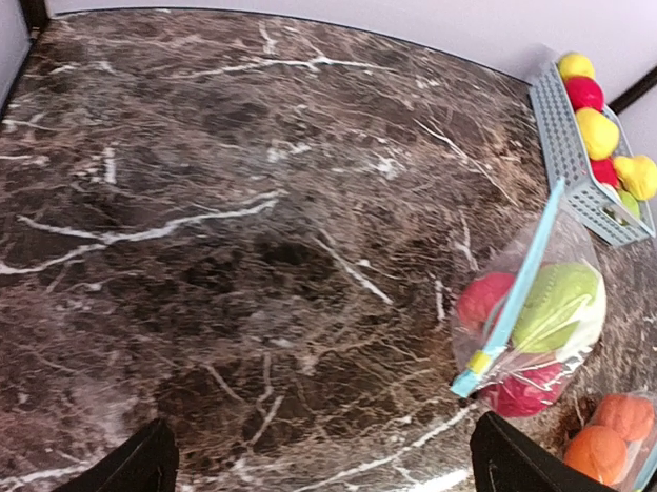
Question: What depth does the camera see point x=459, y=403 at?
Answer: 29.2cm

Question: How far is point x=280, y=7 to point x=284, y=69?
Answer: 14.8cm

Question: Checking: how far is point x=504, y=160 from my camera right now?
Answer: 44.5cm

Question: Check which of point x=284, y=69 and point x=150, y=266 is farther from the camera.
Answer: point x=284, y=69

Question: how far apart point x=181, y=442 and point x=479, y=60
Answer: 70.0cm

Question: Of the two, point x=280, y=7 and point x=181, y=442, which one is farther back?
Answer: point x=280, y=7

